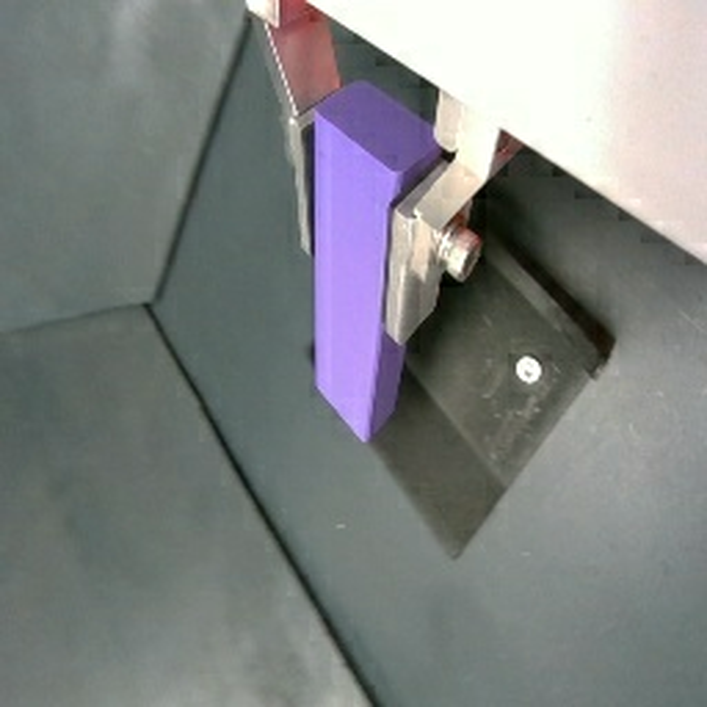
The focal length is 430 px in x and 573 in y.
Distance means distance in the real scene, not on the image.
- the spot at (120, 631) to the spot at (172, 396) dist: 0.138 m
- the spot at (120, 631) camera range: 0.305 m
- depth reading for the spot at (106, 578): 0.319 m
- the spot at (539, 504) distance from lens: 0.226 m
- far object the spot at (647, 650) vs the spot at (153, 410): the spot at (153, 410)
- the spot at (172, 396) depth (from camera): 0.371 m
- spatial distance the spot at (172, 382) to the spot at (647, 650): 0.352 m
